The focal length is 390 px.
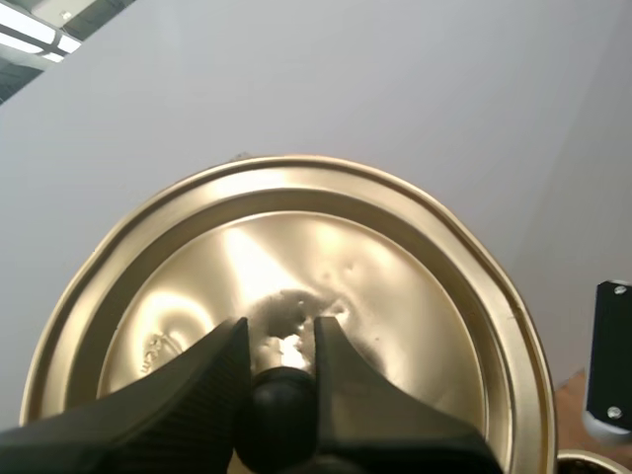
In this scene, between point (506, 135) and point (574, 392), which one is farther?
point (574, 392)

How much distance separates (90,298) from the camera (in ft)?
0.436

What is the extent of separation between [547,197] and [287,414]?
55.2cm

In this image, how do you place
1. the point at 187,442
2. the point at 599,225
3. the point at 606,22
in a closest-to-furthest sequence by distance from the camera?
the point at 187,442 → the point at 606,22 → the point at 599,225

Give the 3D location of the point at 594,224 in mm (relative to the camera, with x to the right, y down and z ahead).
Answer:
(401, -17, 560)

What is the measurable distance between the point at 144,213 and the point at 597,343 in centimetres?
29.8

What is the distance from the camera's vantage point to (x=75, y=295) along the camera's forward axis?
0.132 m

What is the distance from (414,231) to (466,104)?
411 mm

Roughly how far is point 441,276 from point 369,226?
0.032 m

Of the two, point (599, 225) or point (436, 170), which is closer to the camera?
point (436, 170)

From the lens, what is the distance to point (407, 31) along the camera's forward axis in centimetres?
44.4

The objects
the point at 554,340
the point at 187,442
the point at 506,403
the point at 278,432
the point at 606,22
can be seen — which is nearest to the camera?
the point at 187,442

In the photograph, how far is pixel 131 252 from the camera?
136mm

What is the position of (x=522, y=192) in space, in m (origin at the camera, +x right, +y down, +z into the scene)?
(0.276, -0.061, 0.528)

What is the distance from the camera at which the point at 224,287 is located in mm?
140

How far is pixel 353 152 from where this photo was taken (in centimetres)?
47.2

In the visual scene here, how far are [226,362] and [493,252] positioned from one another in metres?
0.524

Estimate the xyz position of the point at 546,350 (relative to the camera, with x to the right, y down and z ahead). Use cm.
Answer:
(36.0, 18.4, 61.3)

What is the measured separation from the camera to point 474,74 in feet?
1.552

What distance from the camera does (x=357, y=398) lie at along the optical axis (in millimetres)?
65

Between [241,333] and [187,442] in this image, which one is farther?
[241,333]

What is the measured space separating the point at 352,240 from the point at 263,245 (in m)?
0.033

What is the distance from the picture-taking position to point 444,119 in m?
0.484
